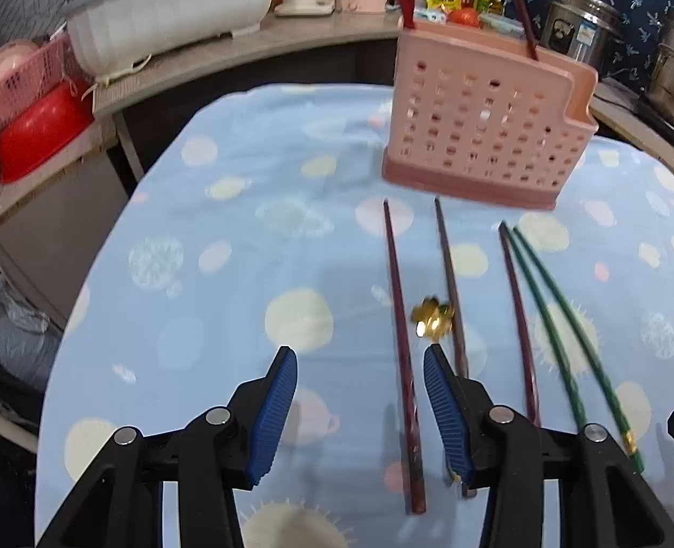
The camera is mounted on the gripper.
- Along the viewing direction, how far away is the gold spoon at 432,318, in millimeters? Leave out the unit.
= 210
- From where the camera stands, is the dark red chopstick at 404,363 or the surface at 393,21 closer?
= dark red chopstick at 404,363
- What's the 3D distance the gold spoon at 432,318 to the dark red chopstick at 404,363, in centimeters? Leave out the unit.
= 3.6
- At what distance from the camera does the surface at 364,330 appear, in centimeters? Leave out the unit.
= 21.2
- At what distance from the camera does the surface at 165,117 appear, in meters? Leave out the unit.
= 0.453
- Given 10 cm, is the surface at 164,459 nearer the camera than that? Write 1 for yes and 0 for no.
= 1
